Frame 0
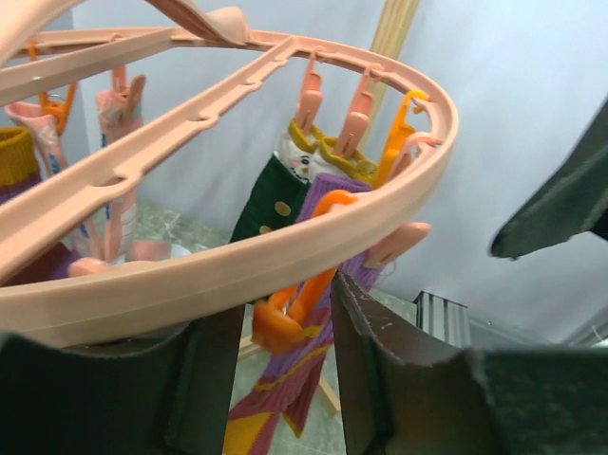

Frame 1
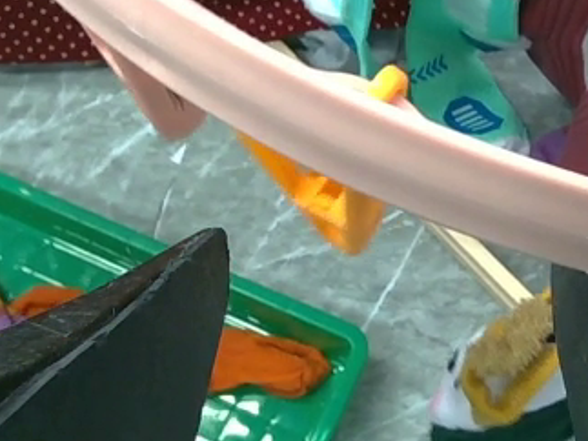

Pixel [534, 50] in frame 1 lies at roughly 54.5 centimetres from the camera.
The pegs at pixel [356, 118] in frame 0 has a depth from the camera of 23.9 centimetres.
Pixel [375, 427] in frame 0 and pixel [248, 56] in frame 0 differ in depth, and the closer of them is pixel [375, 427] in frame 0.
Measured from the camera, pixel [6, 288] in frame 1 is 58.6 centimetres away.
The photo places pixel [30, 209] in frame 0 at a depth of 8.8 centimetres.
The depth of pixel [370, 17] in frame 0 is 48.2 centimetres.
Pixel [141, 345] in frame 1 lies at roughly 10.9 centimetres from the camera.
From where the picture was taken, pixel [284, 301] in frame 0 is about 13.4 centimetres away.
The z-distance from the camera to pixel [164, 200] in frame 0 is 76.1 centimetres.
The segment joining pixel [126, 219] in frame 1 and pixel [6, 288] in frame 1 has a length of 9.9 centimetres.
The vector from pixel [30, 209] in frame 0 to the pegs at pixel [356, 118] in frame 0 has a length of 19.3 centimetres.
